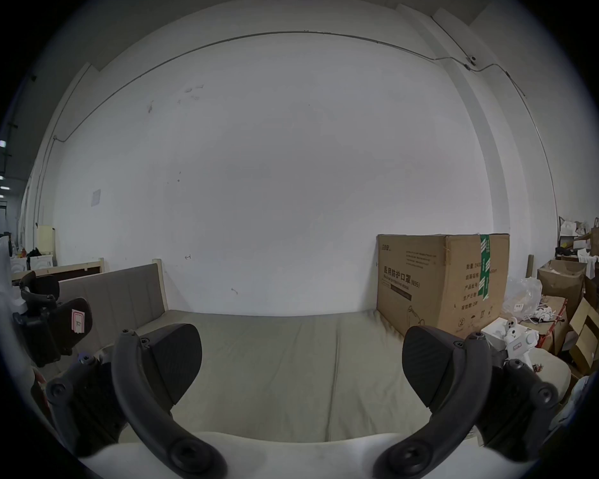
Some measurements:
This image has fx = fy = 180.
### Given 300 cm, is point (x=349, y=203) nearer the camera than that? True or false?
true

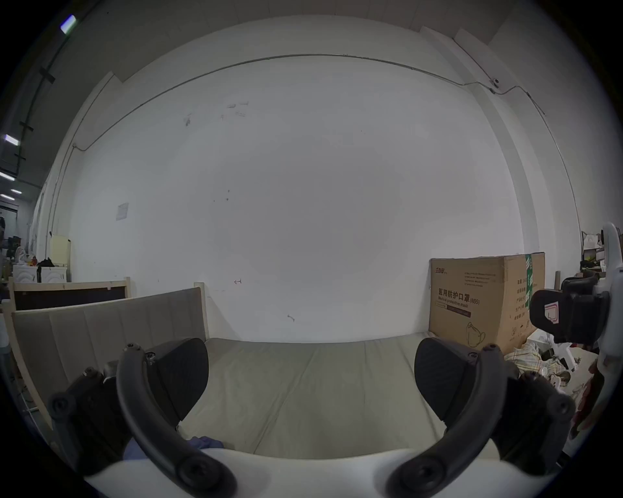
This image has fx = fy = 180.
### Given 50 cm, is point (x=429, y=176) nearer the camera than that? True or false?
false

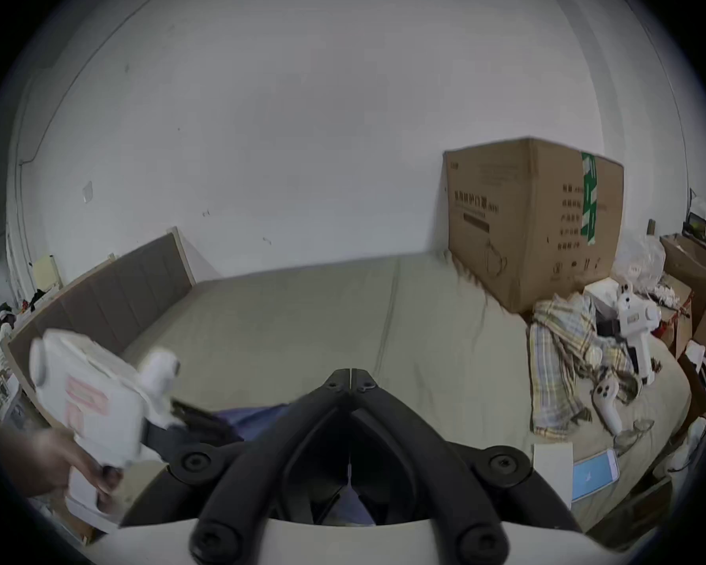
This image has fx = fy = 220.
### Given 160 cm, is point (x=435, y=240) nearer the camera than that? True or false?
true

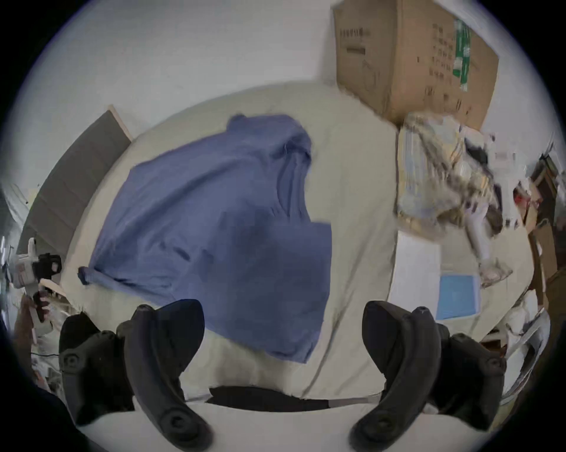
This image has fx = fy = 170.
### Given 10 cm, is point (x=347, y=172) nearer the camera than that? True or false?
false

